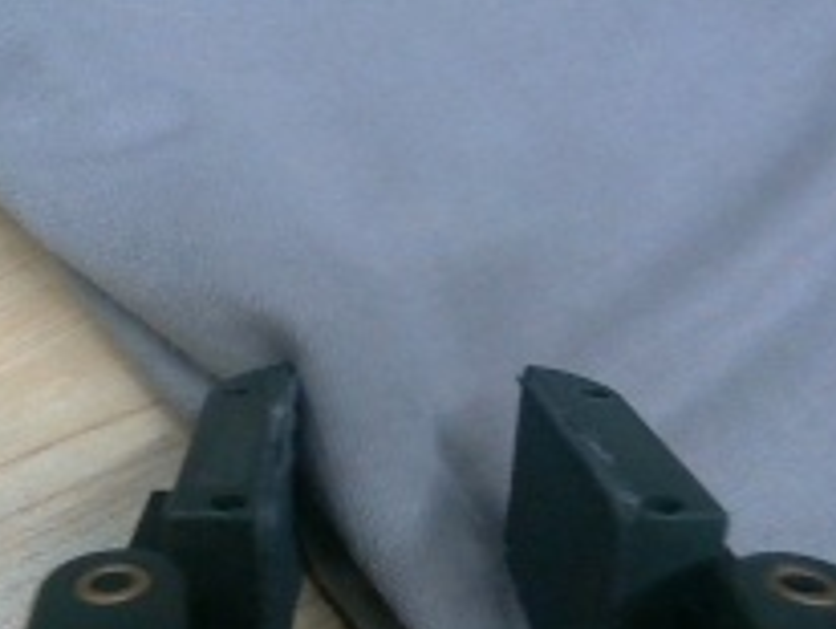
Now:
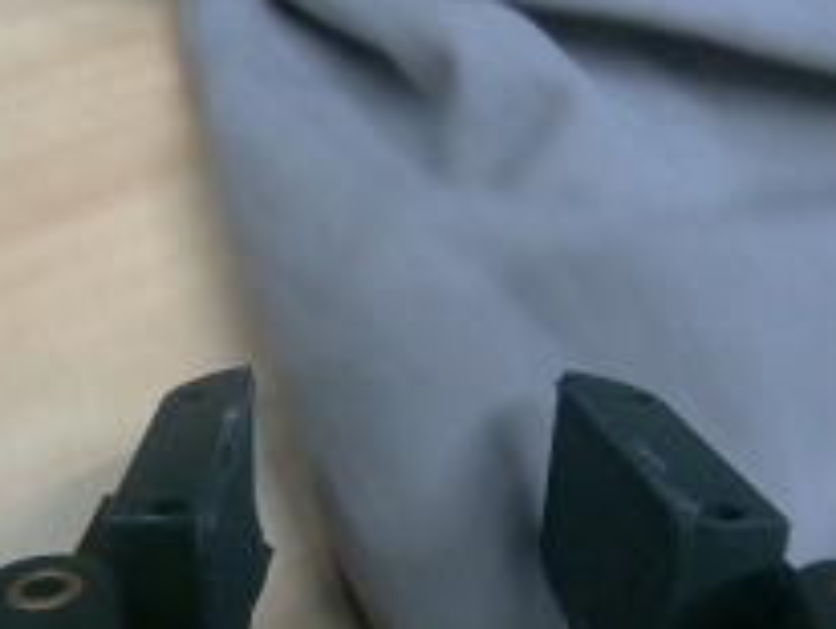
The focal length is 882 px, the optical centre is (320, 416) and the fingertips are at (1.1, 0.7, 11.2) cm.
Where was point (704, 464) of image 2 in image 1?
[651, 457]
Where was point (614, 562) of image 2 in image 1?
[571, 561]
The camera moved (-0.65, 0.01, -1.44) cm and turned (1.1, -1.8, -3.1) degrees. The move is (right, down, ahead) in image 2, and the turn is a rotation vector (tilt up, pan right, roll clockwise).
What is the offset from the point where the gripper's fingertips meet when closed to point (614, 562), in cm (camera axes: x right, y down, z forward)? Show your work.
Same point in image 1: (571, 561)
Lens distortion: small
With the camera's turn undone = (571, 561) rotated by (-1.1, 1.8, 3.1) degrees = (593, 594)
Disparity in y = 594 − 562 = 32 px
Pixels from centre = 594 − 416 = 178 px
Depth = (focal length × move down − pixels from centre × move ahead) / disparity = (882 × 0.01 − 178 × (-1.44)) / 32 = (8.82 − (-256.32)) / 32 = 265.14 / 32 = 8.3 cm
Right of the camera = (x − centre x) × depth / focal length = (614 − 320) × 8.3 / 882 = 2.8 cm
Down from the camera = (y − centre y) × depth / focal length = (562 − 416) × 8.3 / 882 = 1.4 cm
From the fingertips = (right, down, depth) − fingertips = (2.8, 1.4, 8.3) − (1.1, 0.7, 11.2) = (1.7, 0.7, -2.9) cm
Between the fingers? maybe
